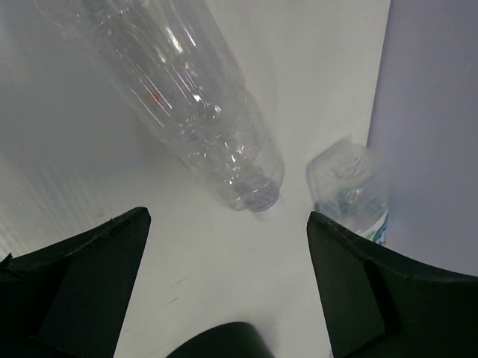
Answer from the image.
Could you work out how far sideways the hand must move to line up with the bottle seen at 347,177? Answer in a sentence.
Lining my fingers up with the bottle seen at 347,177 takes a sideways move of 4.9 inches right.
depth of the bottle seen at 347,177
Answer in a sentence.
Seen from the camera, the bottle seen at 347,177 lies at a depth of 12.6 inches.
